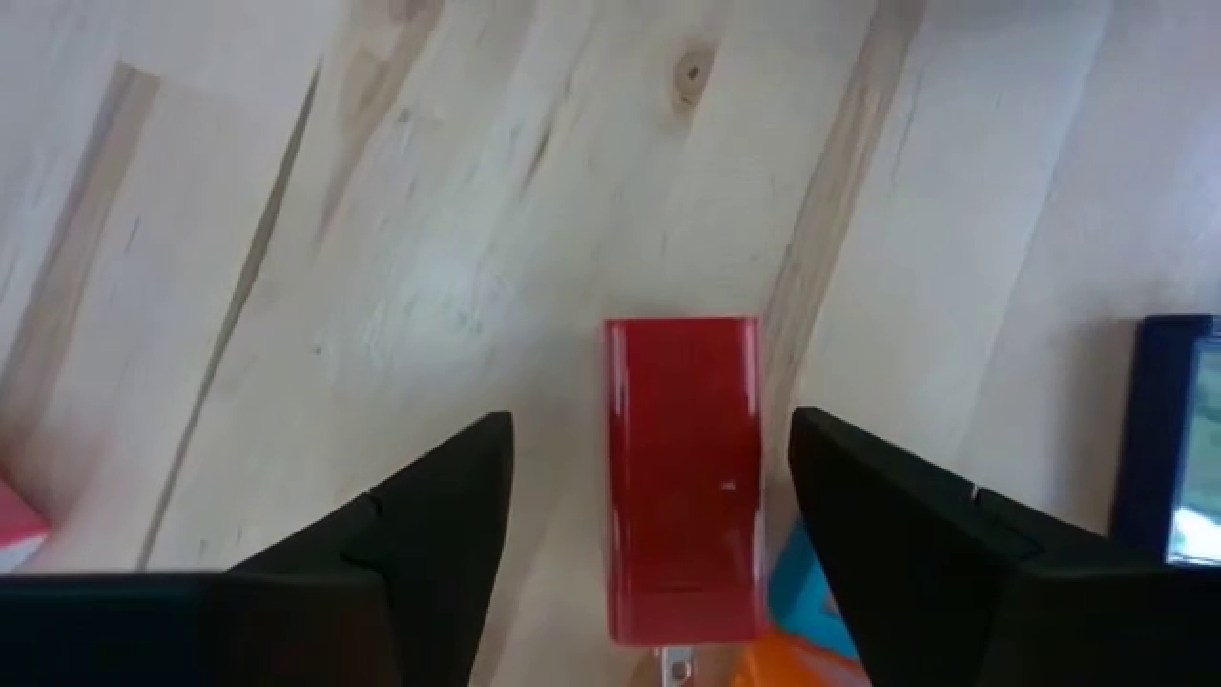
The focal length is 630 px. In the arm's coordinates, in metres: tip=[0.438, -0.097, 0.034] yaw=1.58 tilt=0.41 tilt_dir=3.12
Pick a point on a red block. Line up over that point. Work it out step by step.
Red block: at (685, 479)
Where the gripper would land: (667, 446)
Gap right in the image ≈ 0.002 m
Gap up in the image ≈ -0.005 m
Image right, in the arm's axes = (cos(yaw), sin(yaw)) = (cos(1.58), sin(1.58)) = (-0.009, 1.000)
Image up, in the arm's axes = (-sin(yaw), cos(yaw)) = (-1.000, -0.009)
Move = gap right * image right + gap up * image up = 0.002 * (-0.009, 1.000) + (-0.005) * (-1.000, -0.009) = (0.005, 0.002) m
New position = tip + move = (0.438, -0.097) + (0.005, 0.002) = (0.443, -0.095) m
Length of the move = sqrt(0.005^2 + 0.002^2) = 0.005 m
Lined up before the move (within 0.02 m)? 0.005 < 0.02, so yes
